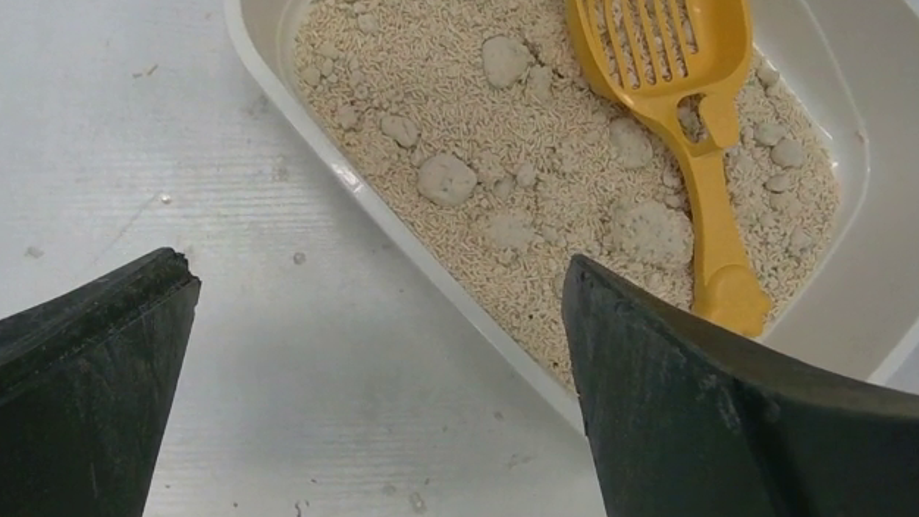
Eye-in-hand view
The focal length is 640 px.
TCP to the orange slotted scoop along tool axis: 22.7 centimeters
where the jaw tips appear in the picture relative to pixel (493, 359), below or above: Above
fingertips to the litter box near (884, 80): 35.3 centimeters
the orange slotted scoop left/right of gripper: Right
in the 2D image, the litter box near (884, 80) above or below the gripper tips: Above
